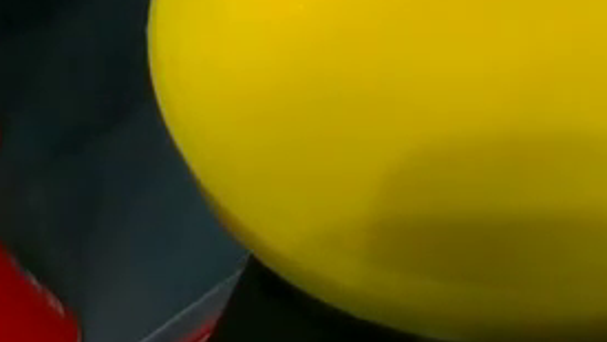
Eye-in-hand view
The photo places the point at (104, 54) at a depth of 49 cm.
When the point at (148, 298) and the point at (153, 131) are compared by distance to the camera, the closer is the point at (148, 298).
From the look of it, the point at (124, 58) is 48 cm from the camera.
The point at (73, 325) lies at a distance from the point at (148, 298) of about 3 cm.
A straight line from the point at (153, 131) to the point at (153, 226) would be 7 cm long.
